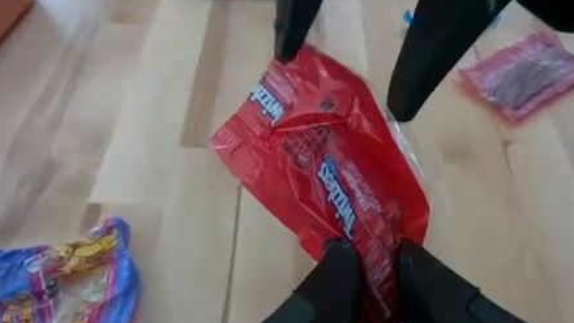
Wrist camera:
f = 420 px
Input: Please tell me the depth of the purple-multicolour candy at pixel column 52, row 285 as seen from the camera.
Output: 0.216 metres, roughly.
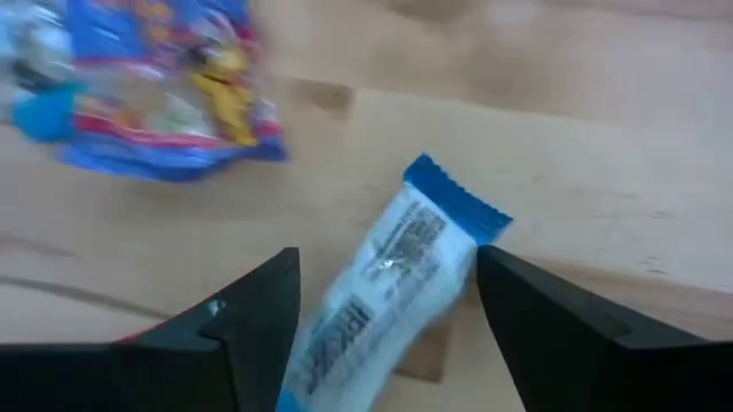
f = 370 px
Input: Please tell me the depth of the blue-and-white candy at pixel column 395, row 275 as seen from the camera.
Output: 0.106 metres, roughly.
